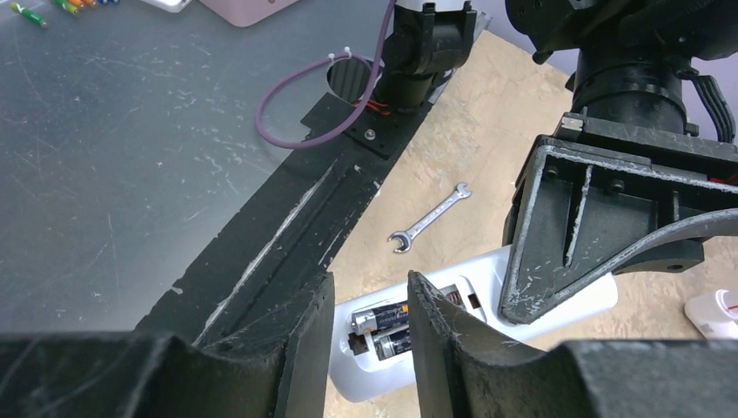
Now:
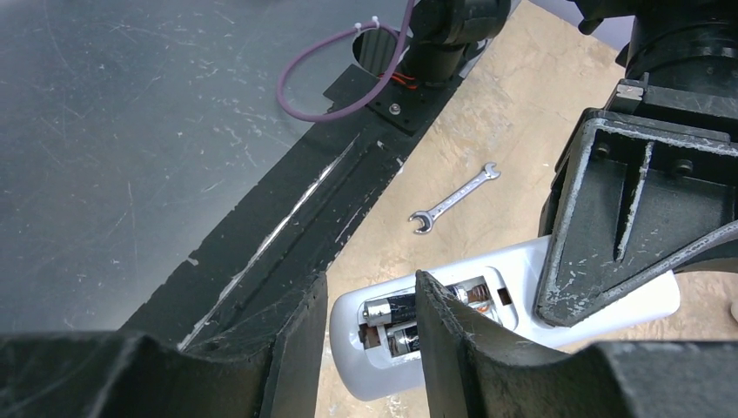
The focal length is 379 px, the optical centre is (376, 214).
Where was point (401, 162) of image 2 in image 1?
[378, 185]
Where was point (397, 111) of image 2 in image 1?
[372, 136]
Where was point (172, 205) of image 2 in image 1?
[154, 235]
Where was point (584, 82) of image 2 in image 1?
[543, 105]
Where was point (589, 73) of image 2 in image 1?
[547, 97]
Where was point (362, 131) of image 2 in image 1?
[340, 156]
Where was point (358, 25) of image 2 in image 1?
[331, 55]
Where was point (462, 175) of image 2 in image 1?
[436, 195]
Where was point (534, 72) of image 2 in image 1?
[497, 97]
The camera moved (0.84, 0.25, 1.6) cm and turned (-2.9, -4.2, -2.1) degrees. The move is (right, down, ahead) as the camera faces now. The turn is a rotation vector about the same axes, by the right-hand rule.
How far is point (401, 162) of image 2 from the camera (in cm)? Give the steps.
Match in image 1: (378, 185)
Lens distortion: small
With the camera's turn undone = (378, 185) rotated by (2.9, 4.2, 2.1) degrees = (407, 166)
Parallax in x = 407 - 401 = 6 px, too small to triangulate
Estimated depth ≈ 42.8 cm
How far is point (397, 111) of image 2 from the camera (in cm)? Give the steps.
Match in image 1: (372, 136)
Lens distortion: small
With the camera's turn undone = (372, 136) rotated by (2.9, 4.2, 2.1) degrees = (403, 116)
Parallax in x = 403 - 397 = 6 px, too small to triangulate
Estimated depth ≈ 44.7 cm
